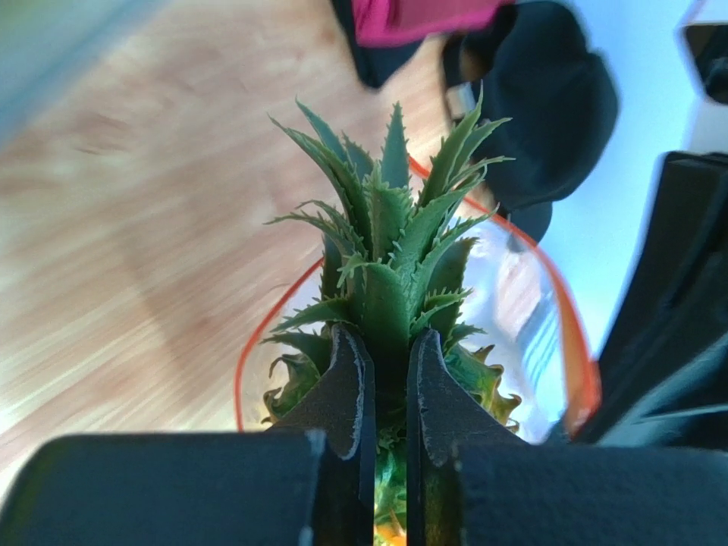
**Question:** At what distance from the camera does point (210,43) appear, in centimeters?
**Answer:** 24.2cm.

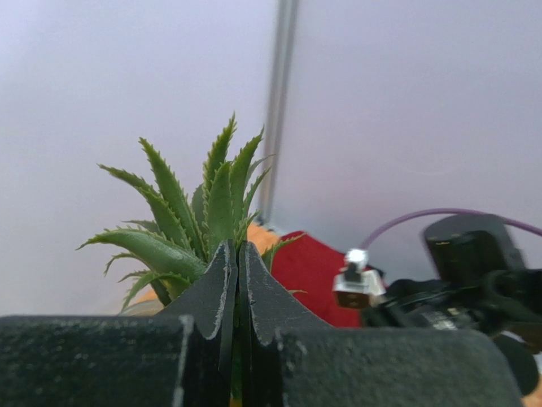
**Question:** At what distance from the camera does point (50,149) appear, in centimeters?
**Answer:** 41.9cm.

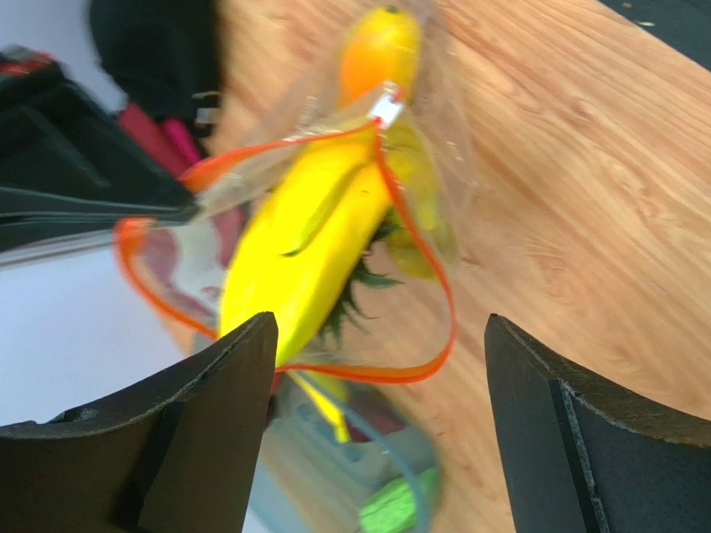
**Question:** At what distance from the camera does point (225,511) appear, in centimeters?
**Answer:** 10.3cm.

